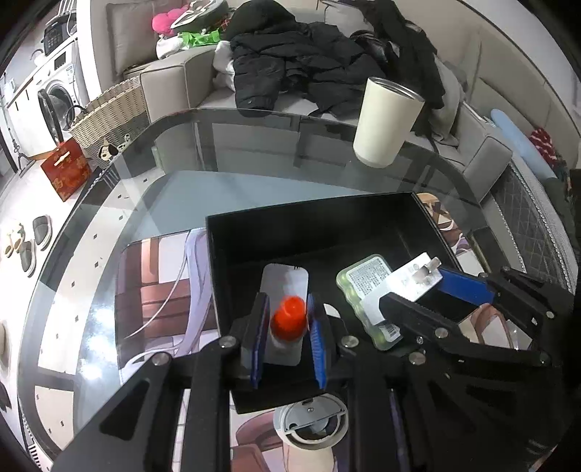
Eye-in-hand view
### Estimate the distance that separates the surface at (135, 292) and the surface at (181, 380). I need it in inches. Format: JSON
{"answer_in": 6.0}

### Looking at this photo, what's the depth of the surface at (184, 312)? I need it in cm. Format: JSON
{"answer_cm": 16.9}

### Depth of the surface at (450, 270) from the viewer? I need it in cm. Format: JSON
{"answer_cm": 12.6}

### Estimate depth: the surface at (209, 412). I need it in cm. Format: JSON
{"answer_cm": 4.5}

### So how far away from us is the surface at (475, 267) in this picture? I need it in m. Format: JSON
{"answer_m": 0.226}

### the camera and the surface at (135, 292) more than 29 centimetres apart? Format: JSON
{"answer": false}

